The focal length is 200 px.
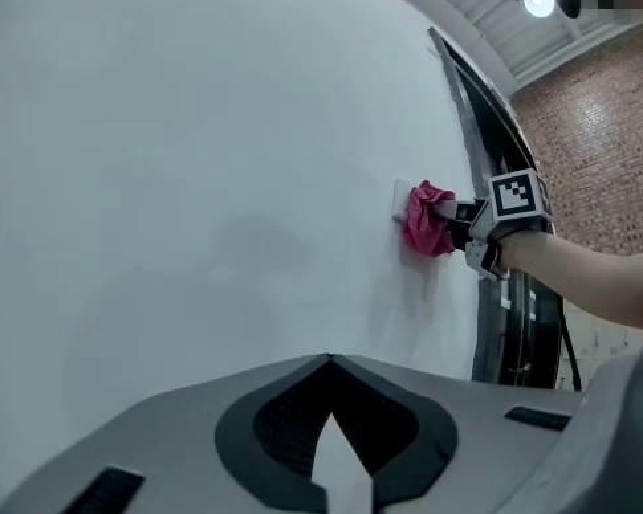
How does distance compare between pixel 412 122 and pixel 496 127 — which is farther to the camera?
pixel 496 127

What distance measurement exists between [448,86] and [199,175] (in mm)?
1062

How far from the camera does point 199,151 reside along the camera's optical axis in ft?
0.685

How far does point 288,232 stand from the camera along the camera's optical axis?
243 millimetres

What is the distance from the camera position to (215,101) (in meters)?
0.222

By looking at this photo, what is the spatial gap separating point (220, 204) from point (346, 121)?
0.856 ft

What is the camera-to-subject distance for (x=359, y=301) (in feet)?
0.886

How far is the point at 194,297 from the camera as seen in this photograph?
19.1 centimetres

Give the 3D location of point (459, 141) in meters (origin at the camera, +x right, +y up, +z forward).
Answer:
(0.448, 0.379, 0.509)

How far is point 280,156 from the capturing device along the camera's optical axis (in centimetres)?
25.2

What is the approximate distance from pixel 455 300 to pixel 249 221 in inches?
16.07

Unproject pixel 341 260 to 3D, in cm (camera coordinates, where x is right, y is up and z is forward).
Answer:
(2.7, -0.5, 26.7)

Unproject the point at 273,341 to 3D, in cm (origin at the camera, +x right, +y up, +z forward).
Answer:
(-5.5, -9.6, 21.8)

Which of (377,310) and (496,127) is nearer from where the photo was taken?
(377,310)

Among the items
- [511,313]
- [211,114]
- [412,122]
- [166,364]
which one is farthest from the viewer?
[511,313]

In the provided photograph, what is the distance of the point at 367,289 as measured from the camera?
278 millimetres

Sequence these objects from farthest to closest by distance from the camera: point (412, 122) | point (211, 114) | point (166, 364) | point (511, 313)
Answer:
point (511, 313), point (412, 122), point (211, 114), point (166, 364)

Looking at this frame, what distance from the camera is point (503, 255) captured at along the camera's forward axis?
8.97 inches

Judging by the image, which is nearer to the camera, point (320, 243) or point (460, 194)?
point (320, 243)

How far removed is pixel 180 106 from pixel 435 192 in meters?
0.421

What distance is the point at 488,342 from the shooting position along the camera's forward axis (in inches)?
13.65

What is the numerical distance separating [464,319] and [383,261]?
0.265m

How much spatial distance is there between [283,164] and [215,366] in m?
0.255
